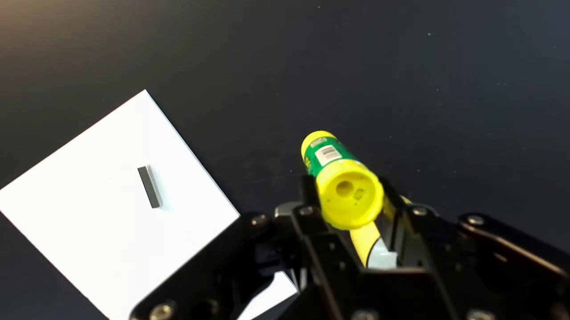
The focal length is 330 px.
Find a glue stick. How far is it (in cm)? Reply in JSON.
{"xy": [330, 153], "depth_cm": 18.2}
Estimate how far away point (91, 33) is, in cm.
32.5
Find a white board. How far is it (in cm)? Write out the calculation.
Location: (111, 222)
Opposite edges: (51, 263), (194, 156)
Size in pixels = sqrt((194 - 51)^2 + (263 - 156)^2) = 179 px
True size ≈ 21.7 cm
Depth = focal length * true size / size in pixels = 330 * 21.7 / 179 = 40.0 cm
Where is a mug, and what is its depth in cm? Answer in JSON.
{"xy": [364, 236], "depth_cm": 34.1}
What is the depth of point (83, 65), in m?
0.332
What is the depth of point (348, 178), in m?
0.160
